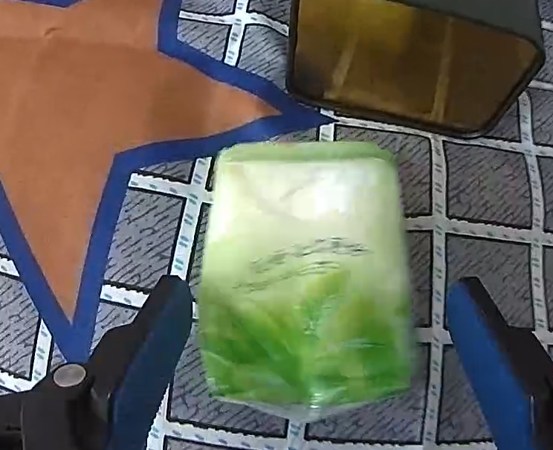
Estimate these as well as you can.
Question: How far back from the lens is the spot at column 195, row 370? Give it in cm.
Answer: 13.6cm.

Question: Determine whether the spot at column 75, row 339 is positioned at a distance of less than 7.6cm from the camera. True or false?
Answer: False.

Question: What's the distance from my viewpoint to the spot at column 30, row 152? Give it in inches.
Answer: 6.1in.

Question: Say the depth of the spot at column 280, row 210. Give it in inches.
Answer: 4.8in.

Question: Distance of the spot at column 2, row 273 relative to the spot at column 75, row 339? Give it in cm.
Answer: 3.7cm.

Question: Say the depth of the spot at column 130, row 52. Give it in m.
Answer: 0.171m.

